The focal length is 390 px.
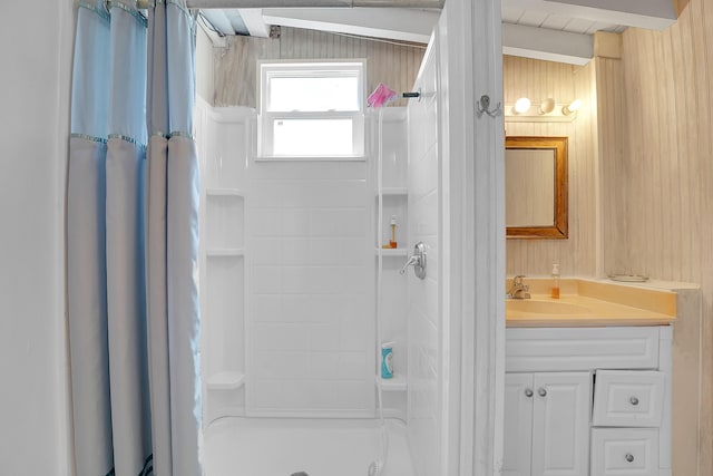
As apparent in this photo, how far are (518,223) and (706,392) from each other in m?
1.03

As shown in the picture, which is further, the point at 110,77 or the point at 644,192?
the point at 644,192

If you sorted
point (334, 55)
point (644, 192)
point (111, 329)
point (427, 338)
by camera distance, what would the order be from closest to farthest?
point (111, 329) → point (427, 338) → point (644, 192) → point (334, 55)

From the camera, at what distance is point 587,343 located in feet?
4.97

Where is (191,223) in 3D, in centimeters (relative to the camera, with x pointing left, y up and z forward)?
(44, 4, 103)

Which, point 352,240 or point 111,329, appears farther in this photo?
point 352,240

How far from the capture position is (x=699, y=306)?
1537 mm

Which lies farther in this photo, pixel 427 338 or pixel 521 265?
pixel 521 265

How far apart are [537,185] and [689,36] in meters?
0.86

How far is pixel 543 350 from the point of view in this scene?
4.99ft

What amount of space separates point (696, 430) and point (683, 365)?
0.28 meters

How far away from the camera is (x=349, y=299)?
218 cm

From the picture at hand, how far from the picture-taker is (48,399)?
959mm

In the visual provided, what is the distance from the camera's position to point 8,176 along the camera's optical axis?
2.76 feet

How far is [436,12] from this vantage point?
81.6 inches

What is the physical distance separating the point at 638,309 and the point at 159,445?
1.86 metres

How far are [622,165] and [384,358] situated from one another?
5.27 feet

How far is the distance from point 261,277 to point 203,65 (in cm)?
120

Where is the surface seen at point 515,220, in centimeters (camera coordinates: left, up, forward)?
(-87, 10, 211)

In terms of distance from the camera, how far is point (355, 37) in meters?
2.26

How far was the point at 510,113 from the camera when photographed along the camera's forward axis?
6.93ft

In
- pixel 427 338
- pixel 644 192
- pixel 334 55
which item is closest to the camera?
pixel 427 338

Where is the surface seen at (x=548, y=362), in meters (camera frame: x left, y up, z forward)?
(-0.76, -0.49, 1.52)
